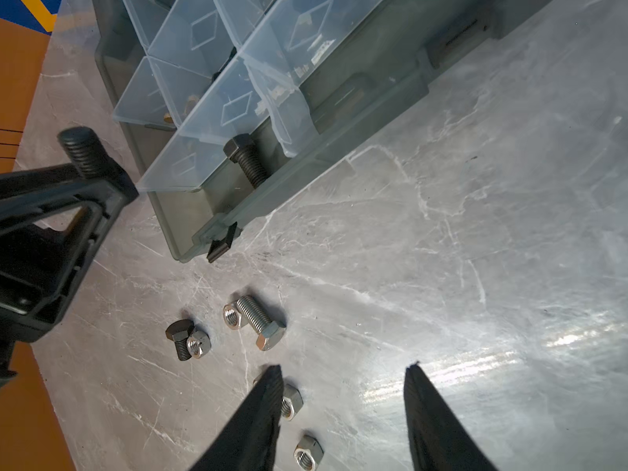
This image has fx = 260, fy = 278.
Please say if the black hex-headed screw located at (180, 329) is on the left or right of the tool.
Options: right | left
left
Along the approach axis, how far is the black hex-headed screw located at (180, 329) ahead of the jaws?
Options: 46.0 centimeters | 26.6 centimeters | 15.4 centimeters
15.4 centimeters
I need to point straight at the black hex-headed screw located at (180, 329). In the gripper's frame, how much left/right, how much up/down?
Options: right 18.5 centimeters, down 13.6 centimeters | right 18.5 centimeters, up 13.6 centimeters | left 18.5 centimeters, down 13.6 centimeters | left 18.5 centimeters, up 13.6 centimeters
left 18.5 centimeters, down 13.6 centimeters
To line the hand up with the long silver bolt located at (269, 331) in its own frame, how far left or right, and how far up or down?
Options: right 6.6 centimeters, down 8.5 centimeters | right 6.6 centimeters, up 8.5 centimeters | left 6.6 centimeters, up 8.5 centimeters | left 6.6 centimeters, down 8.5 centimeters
left 6.6 centimeters, down 8.5 centimeters
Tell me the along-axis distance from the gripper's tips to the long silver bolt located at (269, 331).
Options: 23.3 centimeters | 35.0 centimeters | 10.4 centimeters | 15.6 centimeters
10.4 centimeters
